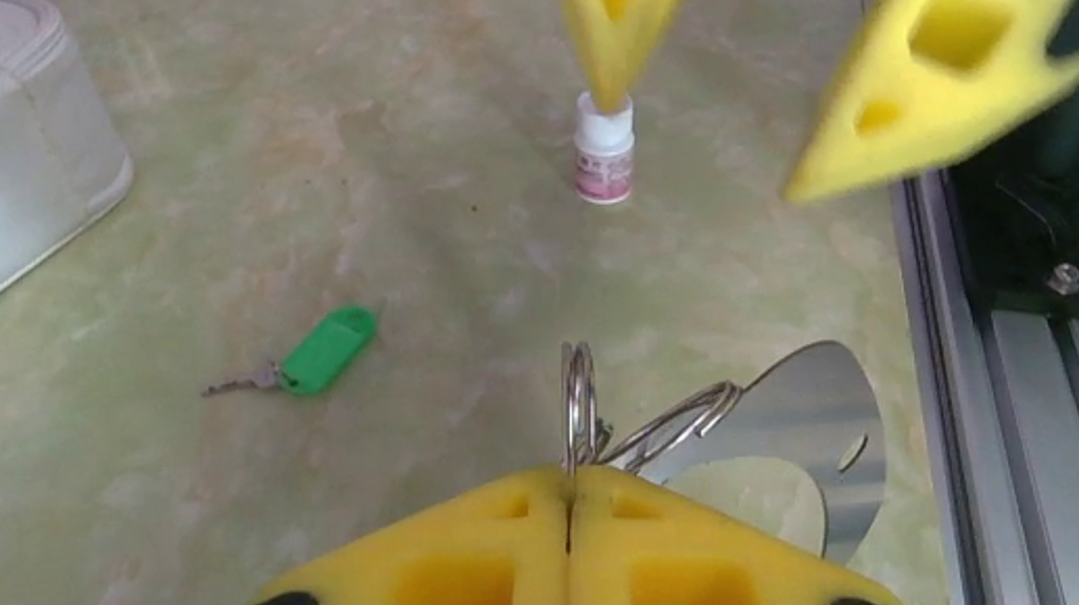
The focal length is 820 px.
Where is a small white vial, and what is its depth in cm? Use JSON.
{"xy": [604, 180], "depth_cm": 39.0}
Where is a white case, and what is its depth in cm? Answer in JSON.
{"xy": [9, 159], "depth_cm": 34.5}
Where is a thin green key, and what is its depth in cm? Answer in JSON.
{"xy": [347, 328], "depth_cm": 33.7}
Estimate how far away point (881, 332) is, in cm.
33.2
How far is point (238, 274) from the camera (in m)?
0.367
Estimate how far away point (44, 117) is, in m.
0.356
